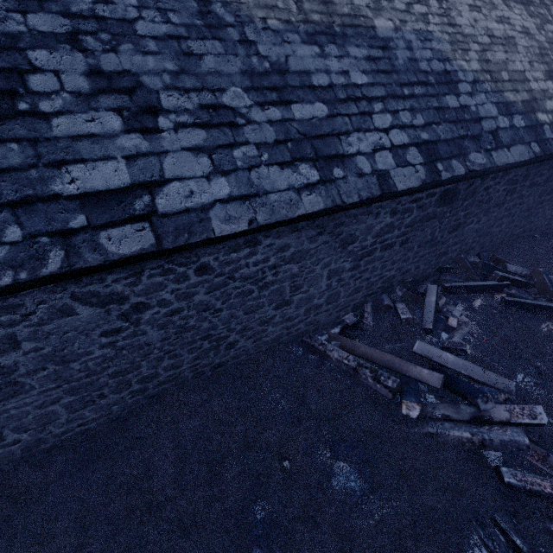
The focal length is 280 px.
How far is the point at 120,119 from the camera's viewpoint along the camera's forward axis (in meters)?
2.76

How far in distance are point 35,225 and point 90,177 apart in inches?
24.2

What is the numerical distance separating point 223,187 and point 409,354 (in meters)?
4.16

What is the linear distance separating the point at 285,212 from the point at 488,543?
14.0 feet

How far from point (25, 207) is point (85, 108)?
112 centimetres

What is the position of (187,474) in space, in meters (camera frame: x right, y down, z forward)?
(-1.08, 2.41, 3.36)

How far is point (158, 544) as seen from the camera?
2.88 meters

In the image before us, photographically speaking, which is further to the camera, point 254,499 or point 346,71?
point 346,71

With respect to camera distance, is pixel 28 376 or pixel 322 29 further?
pixel 322 29

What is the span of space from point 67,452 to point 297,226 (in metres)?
4.25

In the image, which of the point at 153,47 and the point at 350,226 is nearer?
the point at 153,47

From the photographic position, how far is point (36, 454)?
141 inches

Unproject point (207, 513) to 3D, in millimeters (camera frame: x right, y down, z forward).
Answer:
(-792, 2734, 3188)

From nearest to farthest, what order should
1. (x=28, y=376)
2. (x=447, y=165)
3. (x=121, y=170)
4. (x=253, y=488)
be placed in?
1. (x=121, y=170)
2. (x=28, y=376)
3. (x=253, y=488)
4. (x=447, y=165)

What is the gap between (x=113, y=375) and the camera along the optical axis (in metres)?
3.48

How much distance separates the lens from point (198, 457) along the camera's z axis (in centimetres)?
350

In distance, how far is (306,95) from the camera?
12.0 feet

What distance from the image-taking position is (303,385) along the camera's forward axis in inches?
176

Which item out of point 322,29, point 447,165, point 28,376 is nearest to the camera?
point 28,376

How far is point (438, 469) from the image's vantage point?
333cm

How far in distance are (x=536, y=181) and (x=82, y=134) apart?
28.6ft

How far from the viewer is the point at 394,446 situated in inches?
140

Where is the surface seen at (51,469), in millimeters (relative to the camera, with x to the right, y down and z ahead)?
(-2689, 2307, 3303)
